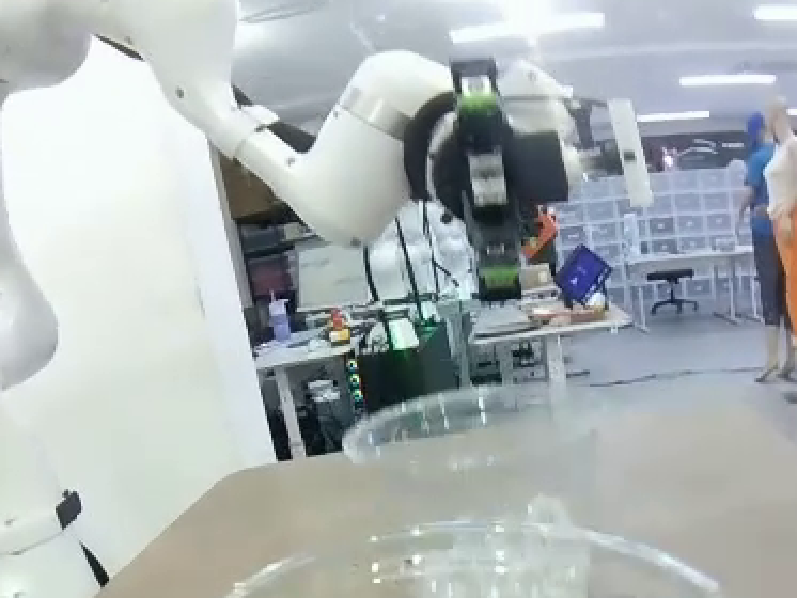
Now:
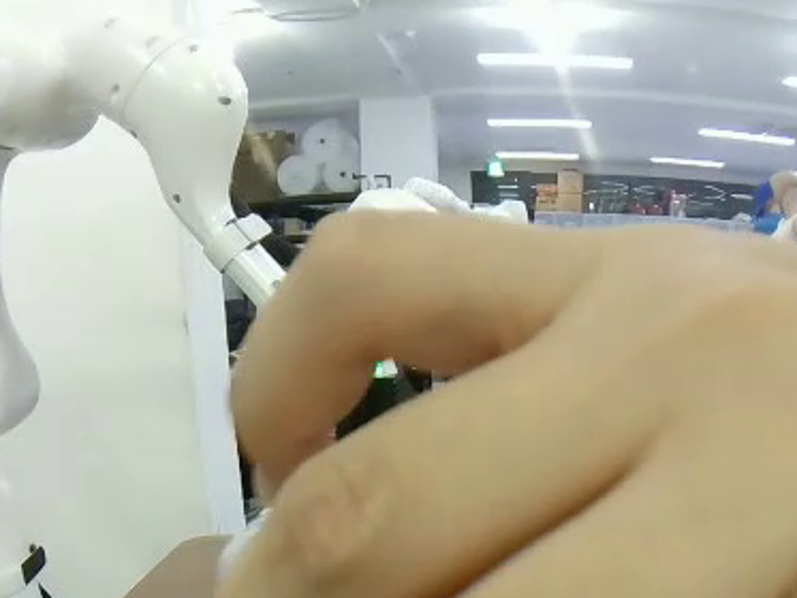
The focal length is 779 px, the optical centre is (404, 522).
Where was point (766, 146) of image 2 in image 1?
[748, 86]
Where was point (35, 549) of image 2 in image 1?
[69, 494]
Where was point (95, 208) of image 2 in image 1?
[94, 203]
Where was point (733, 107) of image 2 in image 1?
[712, 49]
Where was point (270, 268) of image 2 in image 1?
[282, 149]
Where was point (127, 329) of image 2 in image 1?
[142, 319]
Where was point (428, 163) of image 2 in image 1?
hidden
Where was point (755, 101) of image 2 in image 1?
[732, 40]
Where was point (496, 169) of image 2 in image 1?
hidden
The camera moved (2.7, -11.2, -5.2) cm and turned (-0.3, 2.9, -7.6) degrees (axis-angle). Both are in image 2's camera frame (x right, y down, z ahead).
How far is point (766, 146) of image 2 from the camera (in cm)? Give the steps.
Same point in image 1: (748, 86)
Lens distortion: too large to triangulate
Depth by eye ~ 471.3 cm
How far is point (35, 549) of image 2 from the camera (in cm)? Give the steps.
Same point in image 1: (69, 494)
Lens distortion: too large to triangulate
Depth by eye ~ 80.4 cm
